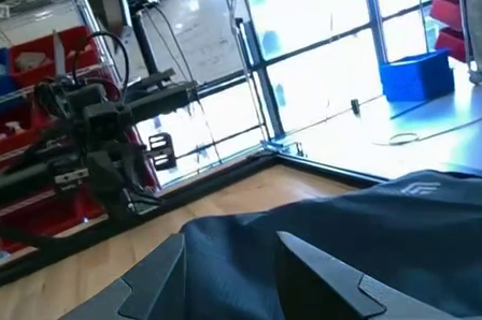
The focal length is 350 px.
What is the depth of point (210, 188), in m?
0.764
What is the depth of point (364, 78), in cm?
374.5
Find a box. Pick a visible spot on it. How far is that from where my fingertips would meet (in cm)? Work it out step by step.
Where the fingertips would meet: at (232, 248), depth ≈ 10.9 cm
Box: at (417, 78), depth ≈ 345.8 cm
Ahead = object depth − fingertip depth = 345.8 − 10.9 = 334.9 cm
Right of the fingertips ≈ 218.5 cm
Down from the fingertips ≈ -112.7 cm
Total distance = √(ahead² + right² + down²) = √(334.9² + 218.5² + (-112.7)²) = 415.5 cm
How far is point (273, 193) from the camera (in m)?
0.637
